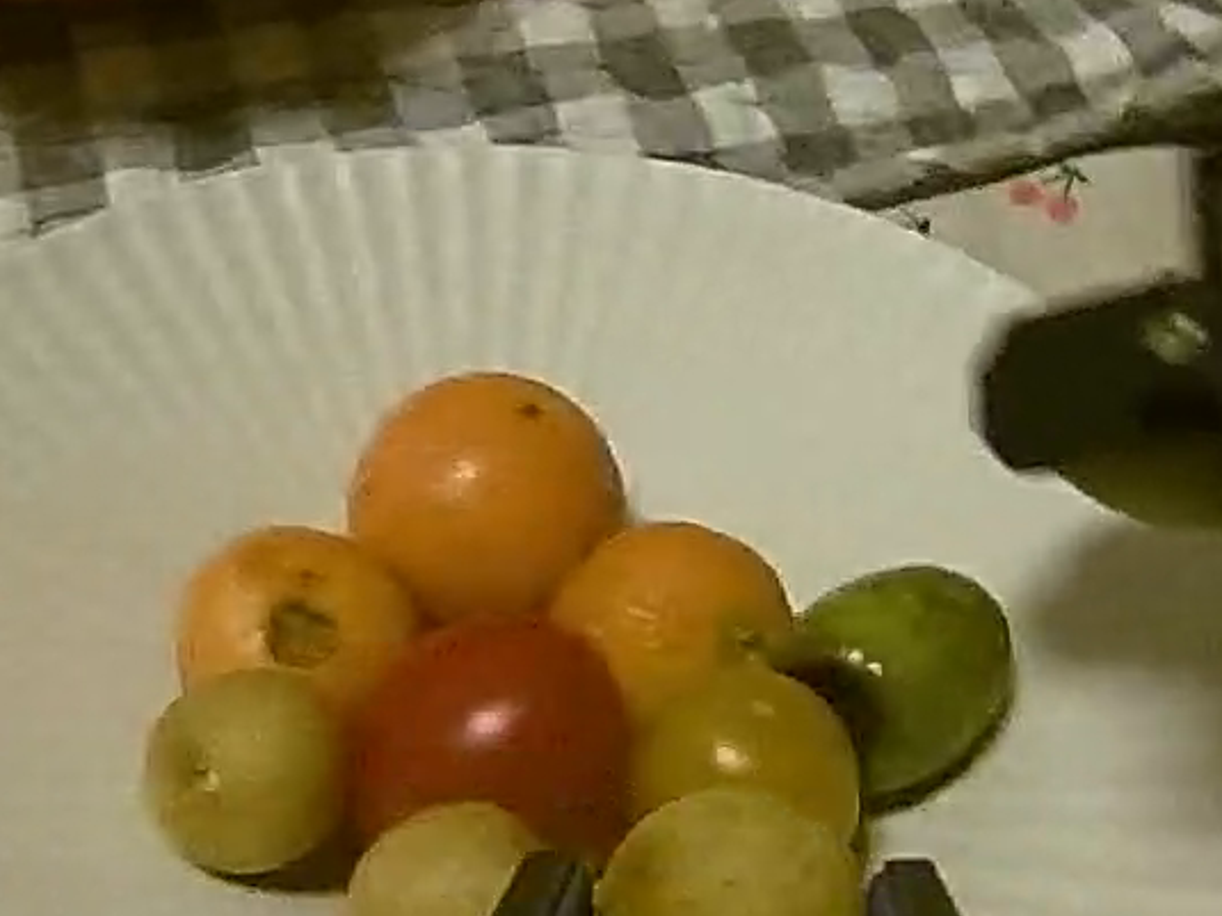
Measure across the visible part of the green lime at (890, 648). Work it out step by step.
Real size ≈ 2.9 cm
Edges: (846, 585), (972, 762)
Apparent size = √((972 - 846)² + (762 - 585)²) = 217 px
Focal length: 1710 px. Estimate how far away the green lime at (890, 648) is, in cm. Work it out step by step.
Distance from the camera = focal length × real size / apparent size = 1710 × 2.9 / 217 = 22.9 cm
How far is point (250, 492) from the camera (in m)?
0.260
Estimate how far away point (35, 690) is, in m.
0.216
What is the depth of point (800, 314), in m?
0.289
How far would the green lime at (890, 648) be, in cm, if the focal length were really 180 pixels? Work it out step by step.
Distance from the camera = focal length × real size / apparent size = 180 × 2.9 / 217 = 2.4 cm
